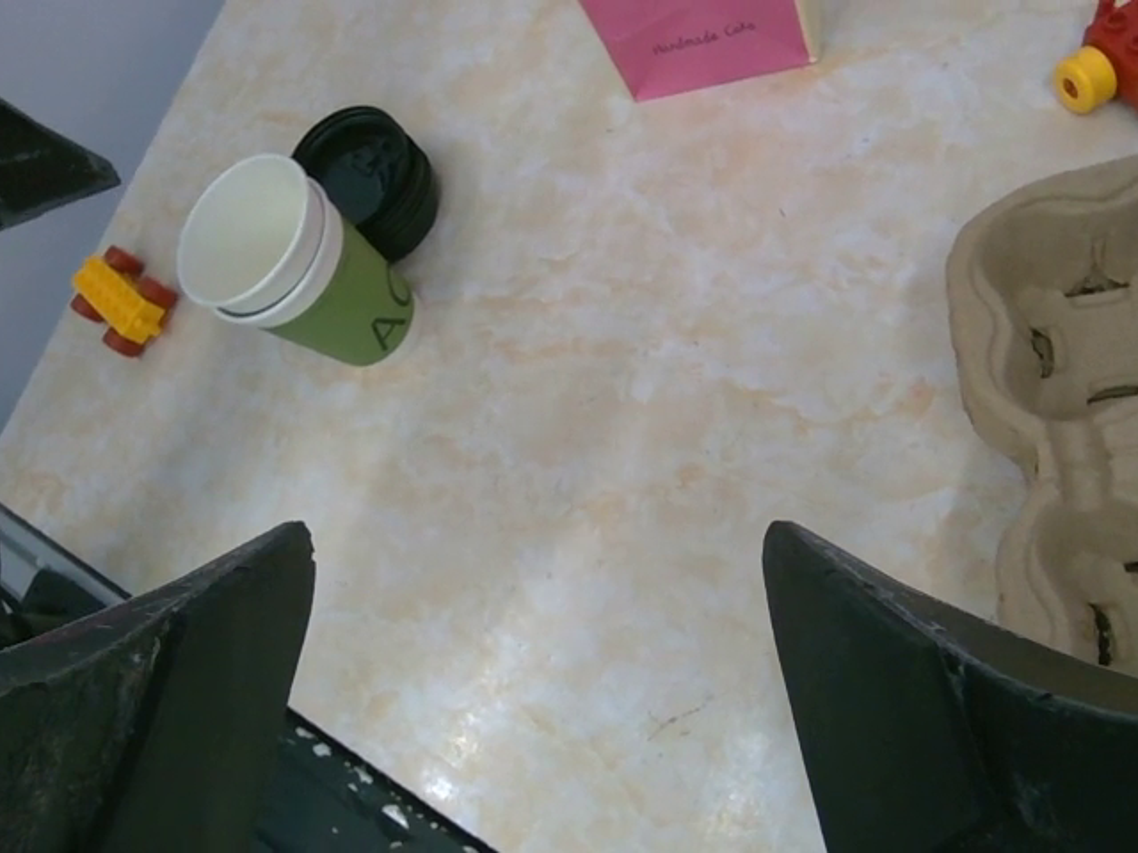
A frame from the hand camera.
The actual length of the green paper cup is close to 132mm.
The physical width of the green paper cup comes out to 74mm.
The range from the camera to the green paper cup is 377mm.
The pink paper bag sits 430mm from the camera.
